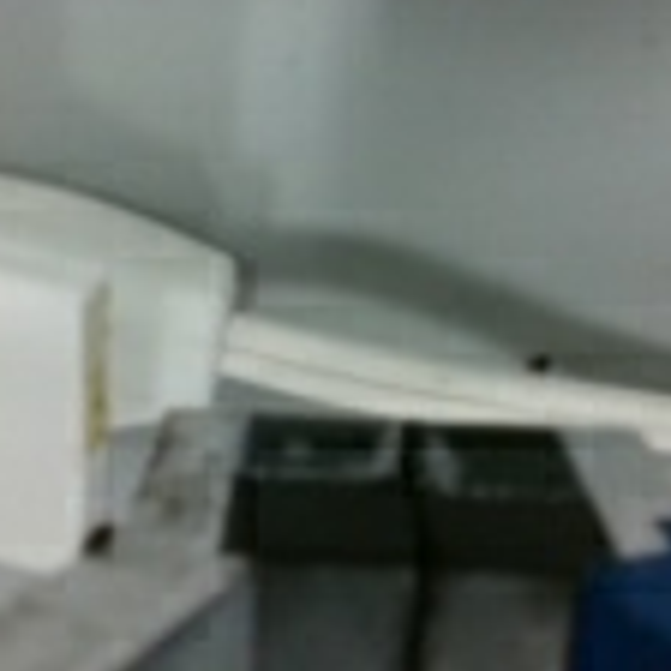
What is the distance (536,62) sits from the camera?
0.281 ft

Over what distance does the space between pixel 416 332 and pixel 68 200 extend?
1.49 inches

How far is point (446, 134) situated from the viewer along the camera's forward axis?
3.48 inches

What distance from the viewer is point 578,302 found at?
97mm

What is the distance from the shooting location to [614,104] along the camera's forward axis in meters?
0.087

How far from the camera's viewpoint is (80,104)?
8.7cm

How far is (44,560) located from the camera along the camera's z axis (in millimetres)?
79

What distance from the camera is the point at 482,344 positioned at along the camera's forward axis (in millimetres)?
99

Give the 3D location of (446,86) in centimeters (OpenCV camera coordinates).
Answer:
(1.1, -2.4, 8.7)

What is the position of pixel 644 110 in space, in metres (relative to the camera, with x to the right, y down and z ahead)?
(0.030, -0.022, 0.088)

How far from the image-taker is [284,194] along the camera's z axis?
0.091 m

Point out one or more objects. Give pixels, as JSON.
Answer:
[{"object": "white cable", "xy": [434, 374]}]

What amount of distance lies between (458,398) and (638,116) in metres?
0.032

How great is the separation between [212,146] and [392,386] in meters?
0.029
